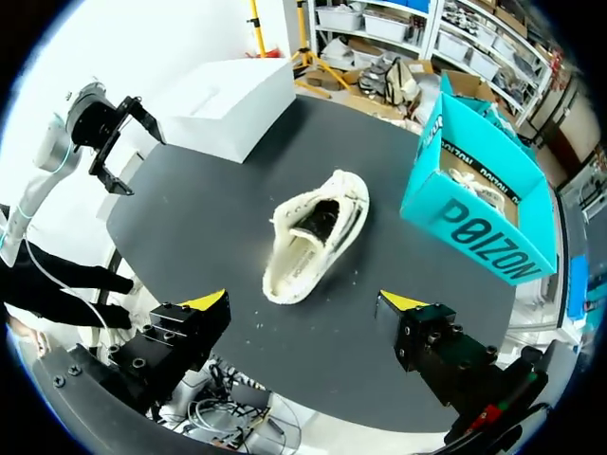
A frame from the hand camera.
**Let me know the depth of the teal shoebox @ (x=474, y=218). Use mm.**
236 millimetres.

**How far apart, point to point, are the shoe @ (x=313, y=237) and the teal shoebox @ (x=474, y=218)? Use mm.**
266 millimetres.

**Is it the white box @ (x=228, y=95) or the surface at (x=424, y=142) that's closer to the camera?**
The surface at (x=424, y=142).

